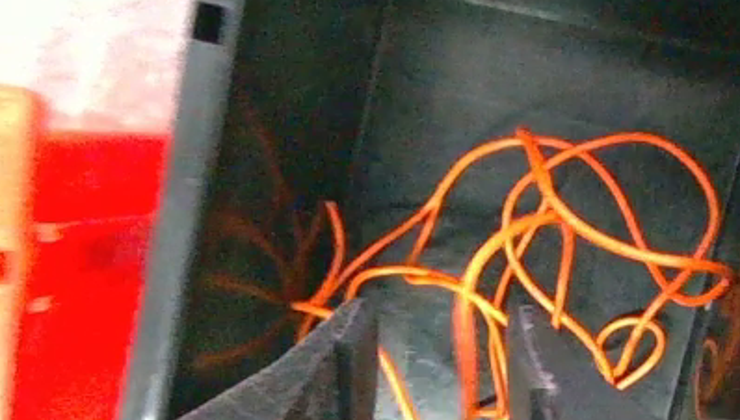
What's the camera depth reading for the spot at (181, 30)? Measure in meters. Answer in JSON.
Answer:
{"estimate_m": 0.239}
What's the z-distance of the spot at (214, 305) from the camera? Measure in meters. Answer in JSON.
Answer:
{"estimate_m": 0.169}
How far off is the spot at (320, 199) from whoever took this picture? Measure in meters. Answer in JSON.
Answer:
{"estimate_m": 0.205}
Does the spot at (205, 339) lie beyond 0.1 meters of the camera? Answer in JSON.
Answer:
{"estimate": true}
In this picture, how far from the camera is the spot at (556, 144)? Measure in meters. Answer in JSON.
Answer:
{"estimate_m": 0.205}
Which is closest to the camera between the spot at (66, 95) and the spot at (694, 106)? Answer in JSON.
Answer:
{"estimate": "spot at (694, 106)"}
